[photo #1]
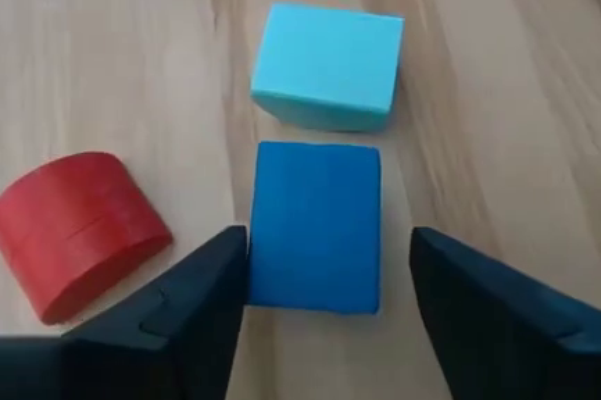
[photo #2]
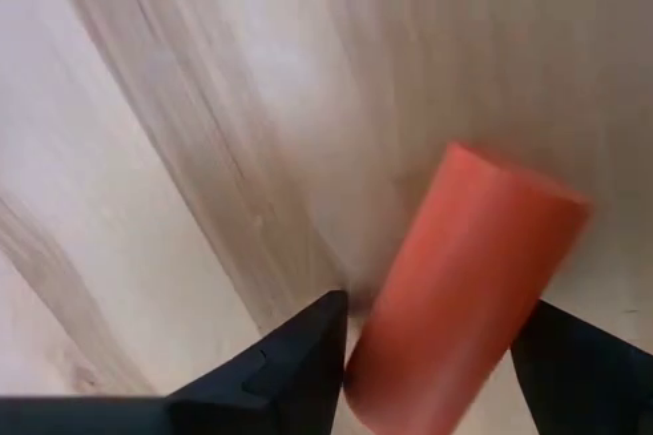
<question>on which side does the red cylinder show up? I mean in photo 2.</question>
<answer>Right</answer>
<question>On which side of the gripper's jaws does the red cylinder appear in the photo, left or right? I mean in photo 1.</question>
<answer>Left</answer>
